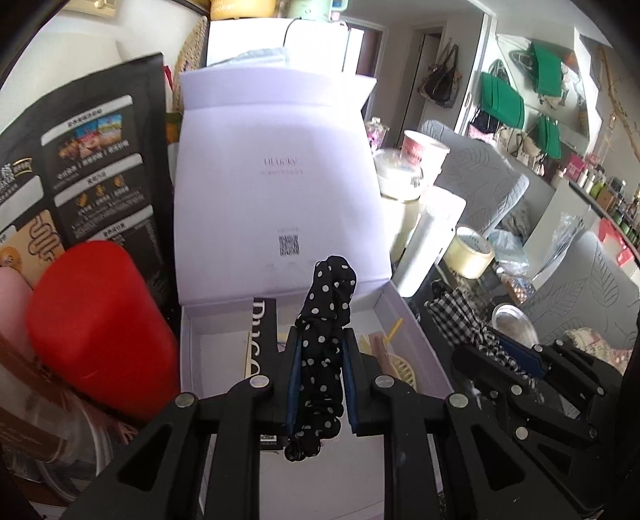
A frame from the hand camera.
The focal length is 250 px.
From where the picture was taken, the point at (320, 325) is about 4 inches away.
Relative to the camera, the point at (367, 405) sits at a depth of 3 inches.
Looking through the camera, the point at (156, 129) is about 6 inches away.
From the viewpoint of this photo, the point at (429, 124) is 25 inches away.
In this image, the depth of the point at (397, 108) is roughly 95 inches.
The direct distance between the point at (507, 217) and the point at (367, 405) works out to 81 inches.
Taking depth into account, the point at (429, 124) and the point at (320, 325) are 32 inches apart.
